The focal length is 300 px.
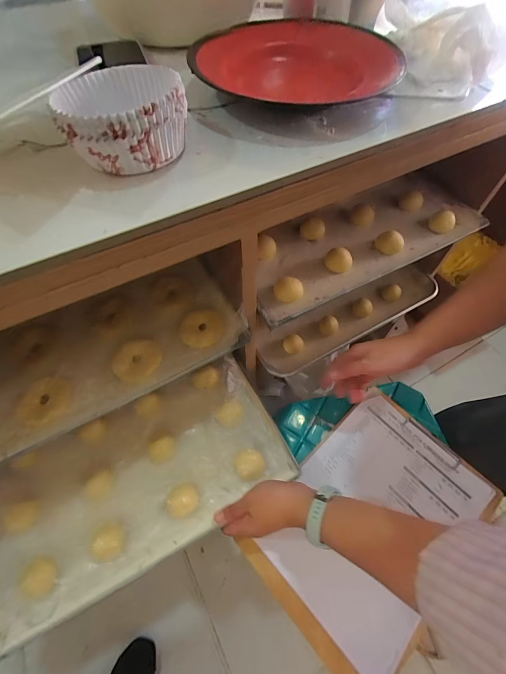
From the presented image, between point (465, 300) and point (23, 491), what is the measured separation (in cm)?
61.8

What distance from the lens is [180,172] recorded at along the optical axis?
259 millimetres

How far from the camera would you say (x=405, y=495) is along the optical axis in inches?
17.60

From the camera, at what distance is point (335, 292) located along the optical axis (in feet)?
1.41

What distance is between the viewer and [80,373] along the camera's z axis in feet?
1.20

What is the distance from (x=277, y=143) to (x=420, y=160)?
16.4 centimetres

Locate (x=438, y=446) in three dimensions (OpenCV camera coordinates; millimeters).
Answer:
(295, 175, 479)

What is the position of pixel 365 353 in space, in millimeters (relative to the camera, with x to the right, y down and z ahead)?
(150, 22, 401)

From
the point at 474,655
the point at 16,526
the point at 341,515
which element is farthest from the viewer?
the point at 16,526

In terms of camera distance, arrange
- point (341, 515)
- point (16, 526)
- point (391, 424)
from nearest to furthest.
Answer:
point (341, 515)
point (16, 526)
point (391, 424)

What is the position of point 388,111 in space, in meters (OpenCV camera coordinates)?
(0.137, -0.229, 0.306)

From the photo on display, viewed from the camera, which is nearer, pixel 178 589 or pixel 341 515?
pixel 341 515

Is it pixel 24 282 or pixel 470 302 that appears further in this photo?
pixel 470 302

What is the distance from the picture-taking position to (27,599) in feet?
1.16

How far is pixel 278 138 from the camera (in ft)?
0.92

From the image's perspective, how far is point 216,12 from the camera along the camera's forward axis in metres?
0.35

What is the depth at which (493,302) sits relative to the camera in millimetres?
339

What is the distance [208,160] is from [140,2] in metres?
0.25

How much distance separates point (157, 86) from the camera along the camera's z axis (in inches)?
10.43

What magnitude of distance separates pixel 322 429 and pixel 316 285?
0.24 meters

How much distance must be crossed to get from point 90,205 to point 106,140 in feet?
0.15

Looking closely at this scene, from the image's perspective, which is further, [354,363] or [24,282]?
[354,363]
